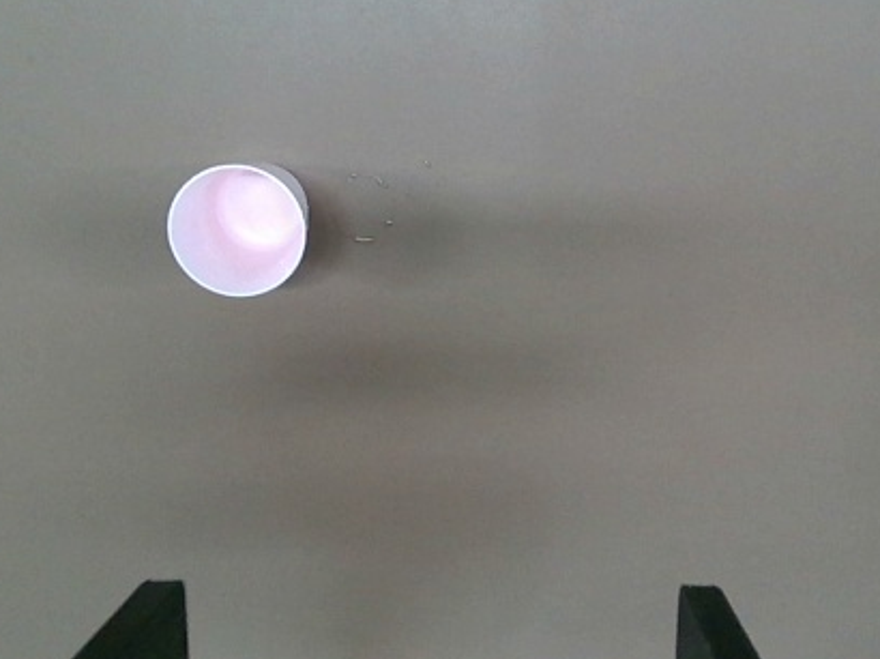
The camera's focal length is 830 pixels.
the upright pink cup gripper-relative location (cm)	left 15.5 / up 6.8 / forward 38.4
